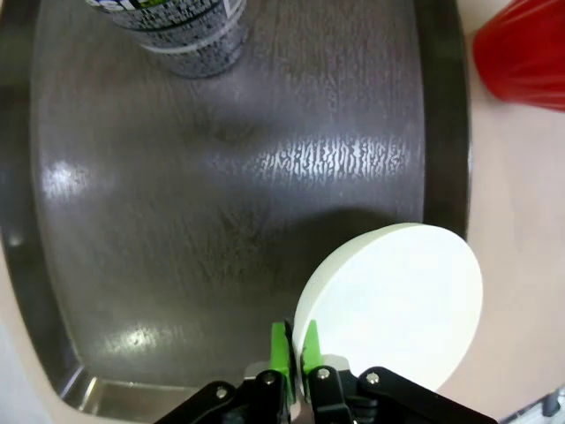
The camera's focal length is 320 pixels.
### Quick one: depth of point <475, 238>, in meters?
0.201 meters

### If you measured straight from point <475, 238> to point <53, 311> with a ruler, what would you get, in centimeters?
30.4 centimeters

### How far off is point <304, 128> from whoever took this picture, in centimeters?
17.1 centimeters

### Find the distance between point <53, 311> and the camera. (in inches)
7.0 inches

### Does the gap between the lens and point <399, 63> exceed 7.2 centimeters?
yes

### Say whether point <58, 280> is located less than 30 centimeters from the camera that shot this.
yes

